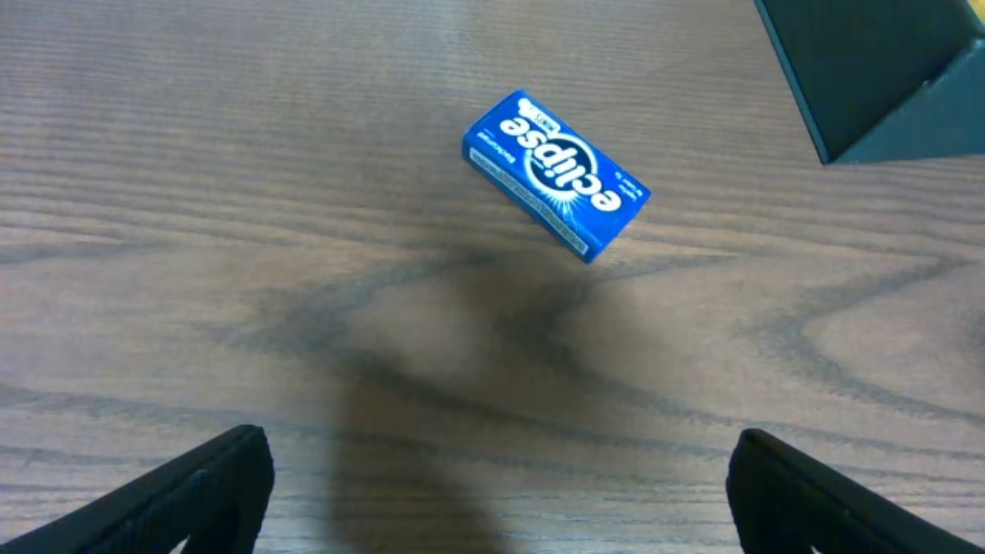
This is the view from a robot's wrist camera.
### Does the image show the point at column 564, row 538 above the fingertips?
nope

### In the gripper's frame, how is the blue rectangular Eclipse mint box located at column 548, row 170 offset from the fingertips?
22 mm to the right, 21 mm up and 137 mm forward

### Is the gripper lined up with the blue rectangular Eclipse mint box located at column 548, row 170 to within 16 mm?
nope

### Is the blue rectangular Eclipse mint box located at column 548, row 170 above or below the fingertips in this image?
above

